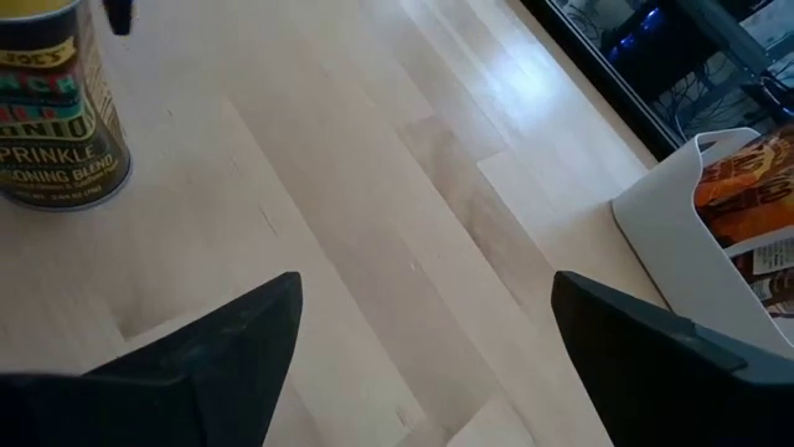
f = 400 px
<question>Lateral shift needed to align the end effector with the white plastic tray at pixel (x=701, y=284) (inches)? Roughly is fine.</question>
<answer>Right: 9in</answer>
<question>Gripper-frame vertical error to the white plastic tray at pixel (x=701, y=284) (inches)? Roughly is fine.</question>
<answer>Down: 4in</answer>
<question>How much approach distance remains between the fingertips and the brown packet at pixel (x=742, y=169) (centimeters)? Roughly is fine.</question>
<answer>20cm</answer>
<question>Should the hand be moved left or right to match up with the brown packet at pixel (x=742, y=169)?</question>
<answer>Right</answer>
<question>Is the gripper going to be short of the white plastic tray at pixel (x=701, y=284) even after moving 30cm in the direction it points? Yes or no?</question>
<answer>No</answer>
